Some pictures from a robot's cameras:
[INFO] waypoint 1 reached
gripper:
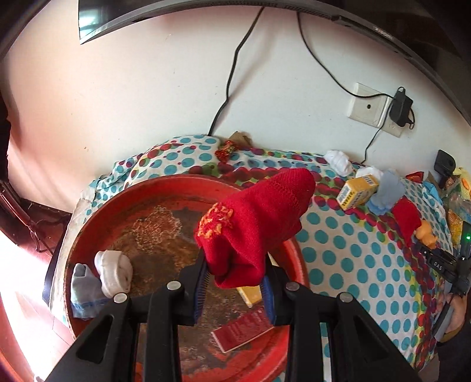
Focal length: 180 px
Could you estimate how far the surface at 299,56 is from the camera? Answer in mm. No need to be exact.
Somewhere near 226 mm.

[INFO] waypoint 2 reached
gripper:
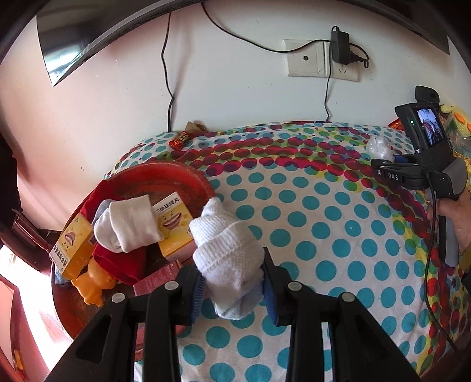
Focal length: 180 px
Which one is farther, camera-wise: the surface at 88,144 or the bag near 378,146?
The surface at 88,144 is the more distant one.

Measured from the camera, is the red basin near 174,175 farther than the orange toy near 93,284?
yep

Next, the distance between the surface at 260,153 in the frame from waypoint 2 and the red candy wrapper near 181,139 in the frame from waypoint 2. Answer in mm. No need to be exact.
About 181 mm, straight-line.

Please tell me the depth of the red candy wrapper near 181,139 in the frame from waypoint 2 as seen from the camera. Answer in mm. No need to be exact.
Approximately 372 mm.

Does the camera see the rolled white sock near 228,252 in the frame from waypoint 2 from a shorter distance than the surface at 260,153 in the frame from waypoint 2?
yep

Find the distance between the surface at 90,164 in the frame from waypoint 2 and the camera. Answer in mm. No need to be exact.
500 mm or so.

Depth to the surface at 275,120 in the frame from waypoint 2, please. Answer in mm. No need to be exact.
About 381 mm.

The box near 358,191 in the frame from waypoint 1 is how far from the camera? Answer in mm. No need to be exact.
The box near 358,191 in the frame from waypoint 1 sits about 246 mm away.

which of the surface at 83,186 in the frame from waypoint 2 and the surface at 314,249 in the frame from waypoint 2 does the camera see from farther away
That's the surface at 83,186 in the frame from waypoint 2.

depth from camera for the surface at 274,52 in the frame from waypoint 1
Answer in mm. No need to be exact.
Estimated at 229 mm.

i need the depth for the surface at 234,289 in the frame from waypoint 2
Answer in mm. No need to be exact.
It's about 84 mm away.

